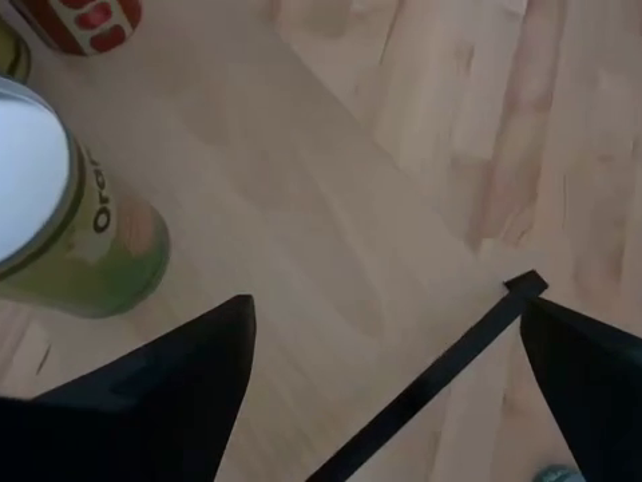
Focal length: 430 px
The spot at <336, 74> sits 43.3 centimeters from the camera.
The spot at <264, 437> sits 20.8 centimeters from the camera.
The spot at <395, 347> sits 22.1 centimeters from the camera.
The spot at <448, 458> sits 34.2 centimeters from the camera.
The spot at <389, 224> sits 24.0 centimeters from the camera.
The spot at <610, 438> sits 7.2 centimeters from the camera.
